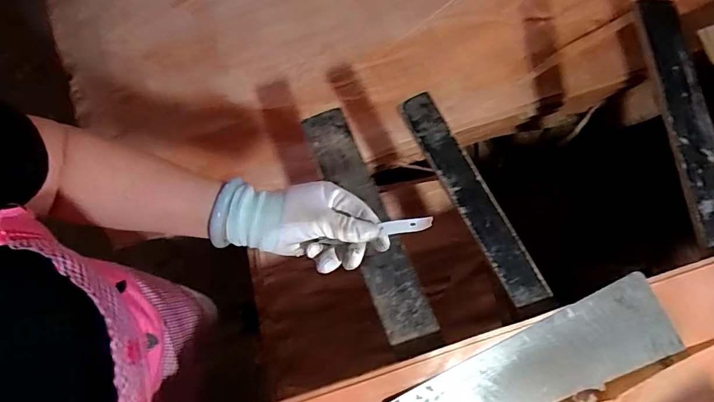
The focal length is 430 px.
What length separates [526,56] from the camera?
111.4 cm

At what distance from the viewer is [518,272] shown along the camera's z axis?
58.9 centimetres

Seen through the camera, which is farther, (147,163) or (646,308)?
(646,308)

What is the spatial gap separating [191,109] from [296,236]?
0.782 m

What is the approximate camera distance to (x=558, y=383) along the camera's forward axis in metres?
0.536

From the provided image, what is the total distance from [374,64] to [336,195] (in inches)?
28.05

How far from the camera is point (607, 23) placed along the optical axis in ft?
3.591

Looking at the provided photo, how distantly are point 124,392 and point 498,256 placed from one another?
46.6 cm

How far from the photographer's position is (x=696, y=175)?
2.048ft

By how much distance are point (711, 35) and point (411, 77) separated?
2.194 feet

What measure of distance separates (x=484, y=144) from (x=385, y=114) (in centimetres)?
57.9

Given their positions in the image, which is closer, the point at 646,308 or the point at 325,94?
the point at 646,308

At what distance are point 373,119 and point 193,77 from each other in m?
0.451

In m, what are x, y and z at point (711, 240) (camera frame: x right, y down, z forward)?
(0.493, 0.055, 0.603)

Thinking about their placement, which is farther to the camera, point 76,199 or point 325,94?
point 325,94

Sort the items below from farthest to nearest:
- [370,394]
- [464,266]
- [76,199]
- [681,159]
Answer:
[464,266] > [681,159] > [370,394] > [76,199]

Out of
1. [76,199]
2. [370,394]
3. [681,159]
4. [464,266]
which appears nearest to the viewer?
[76,199]

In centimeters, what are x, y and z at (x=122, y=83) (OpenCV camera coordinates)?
(-59.3, -29.7, 109.9)

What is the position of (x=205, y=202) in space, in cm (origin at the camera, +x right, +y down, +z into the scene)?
(-15.2, 0.1, 43.6)

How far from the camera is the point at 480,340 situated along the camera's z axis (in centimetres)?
54.1

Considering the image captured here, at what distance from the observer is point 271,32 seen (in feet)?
3.595

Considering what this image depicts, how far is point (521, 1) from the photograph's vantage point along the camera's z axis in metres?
1.110

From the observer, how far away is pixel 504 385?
536 millimetres
